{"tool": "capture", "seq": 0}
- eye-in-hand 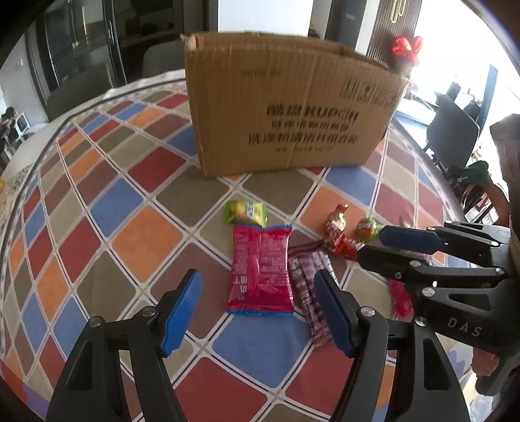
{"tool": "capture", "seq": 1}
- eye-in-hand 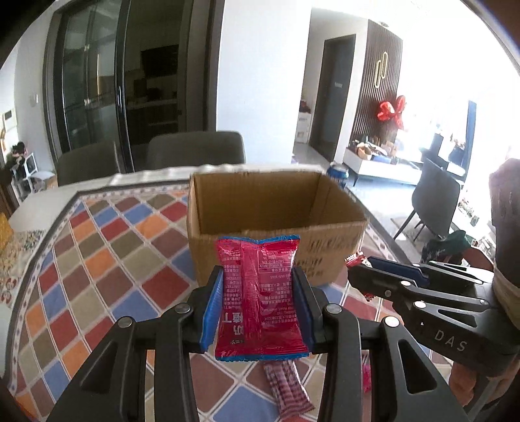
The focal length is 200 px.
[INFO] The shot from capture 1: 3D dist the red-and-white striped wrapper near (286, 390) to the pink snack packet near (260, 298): 19.2 cm
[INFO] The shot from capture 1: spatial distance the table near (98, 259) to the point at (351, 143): 270.1 cm
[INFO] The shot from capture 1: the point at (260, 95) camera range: 117.5 cm
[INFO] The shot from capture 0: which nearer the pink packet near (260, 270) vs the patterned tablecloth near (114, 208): the pink packet
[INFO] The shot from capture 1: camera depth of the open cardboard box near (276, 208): 37.2 cm
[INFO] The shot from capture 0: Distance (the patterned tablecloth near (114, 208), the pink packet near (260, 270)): 19.3 cm
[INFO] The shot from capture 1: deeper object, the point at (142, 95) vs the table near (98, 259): the point at (142, 95)
